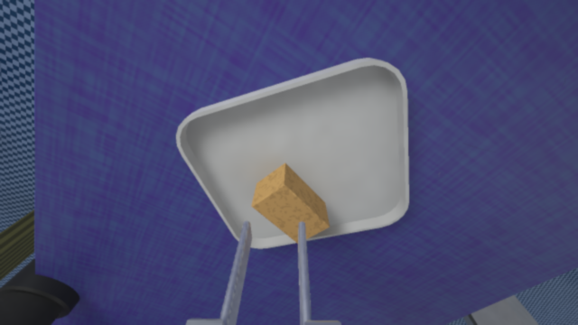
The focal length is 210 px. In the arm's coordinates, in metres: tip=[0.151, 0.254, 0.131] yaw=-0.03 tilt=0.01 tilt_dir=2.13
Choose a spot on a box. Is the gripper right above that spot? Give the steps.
Box: pixel (290, 203)
Going straight down, the gripper lands at: (277, 196)
Error right in the image ~ 0.010 m
Error up in the image ~ -0.007 m
Image right, in the arm's axes = (cos(yaw), sin(yaw)) = (cos(-0.03), sin(-0.03)) = (1.000, -0.030)
Image up, in the arm's axes = (-sin(yaw), cos(yaw)) = (0.030, 1.000)
Move = error right * image right + error up * image up = 0.010 * (1.000, -0.030) + (-0.007) * (0.030, 1.000) = (0.010, -0.007) m
Target = tip + move = (0.151, 0.254) + (0.010, -0.007) = (0.161, 0.247) m
Length of the move = sqrt(0.010**2 + (-0.007)**2) = 0.012 m
Lined up (within 0.02 m)? 0.012 < 0.02, so yes
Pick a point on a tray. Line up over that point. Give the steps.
Tray: pixel (315, 141)
Going straight down, the gripper lands at: (277, 196)
Error right in the image ~ 0.031 m
Error up in the image ~ 0.033 m
Image right, in the arm's axes = (cos(yaw), sin(yaw)) = (cos(-0.03), sin(-0.03)) = (1.000, -0.030)
Image up, in the arm's axes = (-sin(yaw), cos(yaw)) = (0.030, 1.000)
Move = error right * image right + error up * image up = 0.031 * (1.000, -0.030) + 0.033 * (0.030, 1.000) = (0.032, 0.032) m
Target = tip + move = (0.151, 0.254) + (0.032, 0.032) = (0.183, 0.286) m
Length of the move = sqrt(0.032**2 + 0.032**2) = 0.045 m
Lined up to begin with (within 0.02 m)? 0.045 >= 0.02, so no
